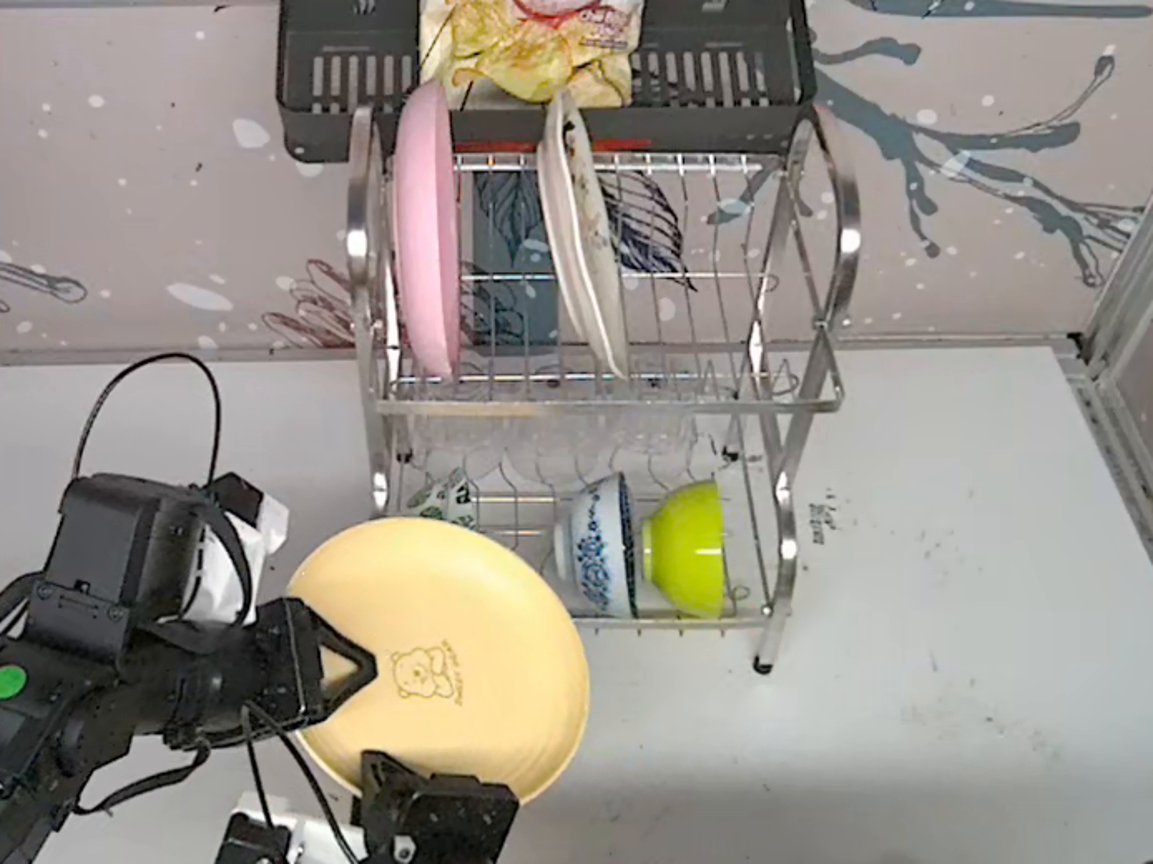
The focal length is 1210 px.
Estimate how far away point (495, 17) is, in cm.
88.6
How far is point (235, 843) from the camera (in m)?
0.564
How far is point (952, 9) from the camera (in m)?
1.007
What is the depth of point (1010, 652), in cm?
100.7
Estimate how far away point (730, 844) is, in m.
0.917
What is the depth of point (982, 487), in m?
1.126
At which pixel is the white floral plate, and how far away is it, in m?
(574, 168), 0.863 m
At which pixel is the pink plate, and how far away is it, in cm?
(424, 185), 71.3 cm
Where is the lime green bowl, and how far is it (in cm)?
(685, 545), 94.1 cm
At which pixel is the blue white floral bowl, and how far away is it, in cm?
(605, 554), 91.2 cm
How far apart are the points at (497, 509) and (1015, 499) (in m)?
0.485
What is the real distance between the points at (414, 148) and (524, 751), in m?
0.369
